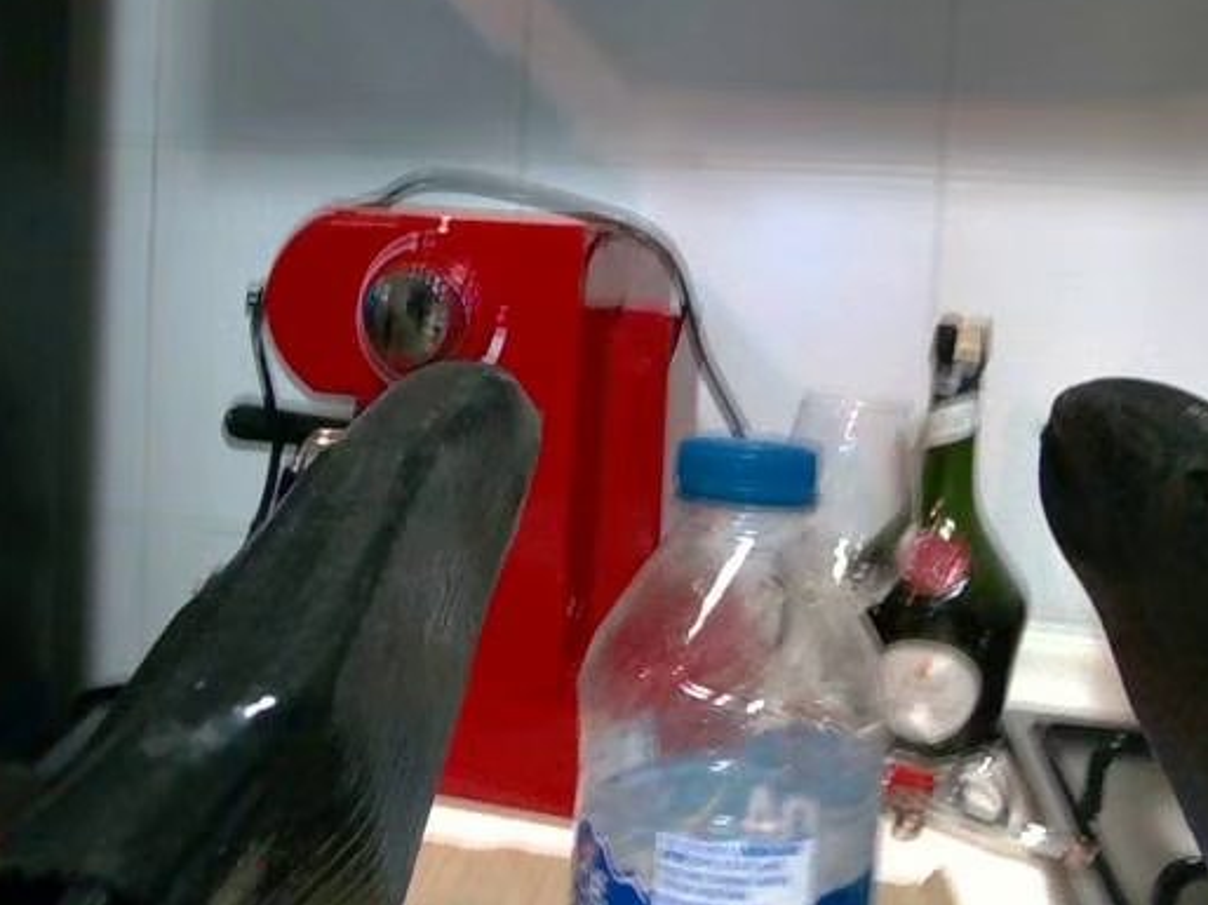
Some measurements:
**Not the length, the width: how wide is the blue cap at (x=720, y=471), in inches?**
Maybe 0.5 inches.

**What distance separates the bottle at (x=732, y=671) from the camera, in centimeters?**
I'd say 18.5 centimeters.

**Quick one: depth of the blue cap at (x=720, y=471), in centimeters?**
I'd say 19.2 centimeters.

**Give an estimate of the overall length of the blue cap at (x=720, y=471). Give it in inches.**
I'd say 1.1 inches.

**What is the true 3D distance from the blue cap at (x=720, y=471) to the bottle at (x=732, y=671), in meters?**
roughly 0.039 meters

